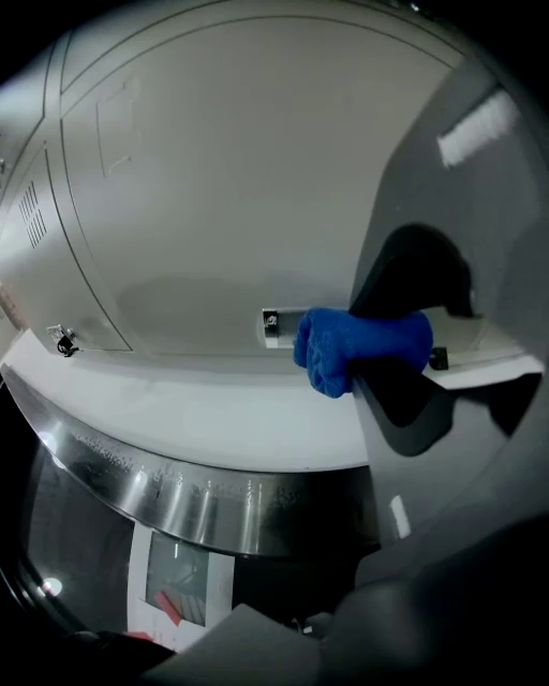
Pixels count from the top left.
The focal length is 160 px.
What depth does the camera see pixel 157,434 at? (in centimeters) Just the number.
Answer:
17.4
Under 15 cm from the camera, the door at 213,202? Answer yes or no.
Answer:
yes
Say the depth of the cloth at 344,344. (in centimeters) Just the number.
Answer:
9.2
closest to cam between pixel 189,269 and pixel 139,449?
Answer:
pixel 189,269
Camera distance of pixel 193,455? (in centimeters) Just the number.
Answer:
16.0
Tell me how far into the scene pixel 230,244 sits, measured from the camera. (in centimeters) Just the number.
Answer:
9.2
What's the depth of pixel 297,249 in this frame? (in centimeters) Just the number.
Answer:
9.3
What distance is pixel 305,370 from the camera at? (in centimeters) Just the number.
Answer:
18.1
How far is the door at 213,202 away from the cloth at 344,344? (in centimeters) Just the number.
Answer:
11.5
